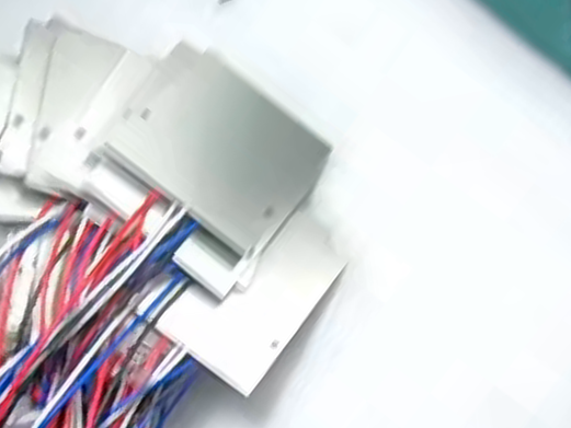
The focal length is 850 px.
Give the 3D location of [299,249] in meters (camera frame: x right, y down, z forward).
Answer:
(0.005, 0.014, 0.316)

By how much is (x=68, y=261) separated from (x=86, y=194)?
0.90 inches

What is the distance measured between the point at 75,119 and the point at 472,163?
149mm

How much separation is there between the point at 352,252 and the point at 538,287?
0.07m

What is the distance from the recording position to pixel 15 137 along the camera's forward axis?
11.38 inches

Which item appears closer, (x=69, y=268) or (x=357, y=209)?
(x=69, y=268)

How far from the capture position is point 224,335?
28.4 cm

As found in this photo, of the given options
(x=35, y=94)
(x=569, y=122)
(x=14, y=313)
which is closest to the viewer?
(x=14, y=313)

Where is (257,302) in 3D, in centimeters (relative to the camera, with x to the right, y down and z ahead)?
(-1.0, 3.2, 29.8)

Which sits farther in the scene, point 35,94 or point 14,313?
point 35,94

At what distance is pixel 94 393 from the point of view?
0.869 feet

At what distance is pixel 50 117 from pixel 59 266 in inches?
2.10

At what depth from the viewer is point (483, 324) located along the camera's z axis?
0.31 meters

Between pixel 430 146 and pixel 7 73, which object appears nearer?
pixel 7 73

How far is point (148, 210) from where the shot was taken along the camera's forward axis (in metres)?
0.29

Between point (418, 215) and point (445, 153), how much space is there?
27 mm

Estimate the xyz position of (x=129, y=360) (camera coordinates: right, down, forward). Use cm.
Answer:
(-5.1, 4.8, 27.4)

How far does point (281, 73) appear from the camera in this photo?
340mm

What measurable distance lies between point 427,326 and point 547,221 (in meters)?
0.06

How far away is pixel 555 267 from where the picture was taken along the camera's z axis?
0.32 meters

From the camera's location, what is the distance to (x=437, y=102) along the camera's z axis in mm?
338

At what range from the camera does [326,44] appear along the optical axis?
0.34 metres

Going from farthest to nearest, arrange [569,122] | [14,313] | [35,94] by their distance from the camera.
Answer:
1. [569,122]
2. [35,94]
3. [14,313]
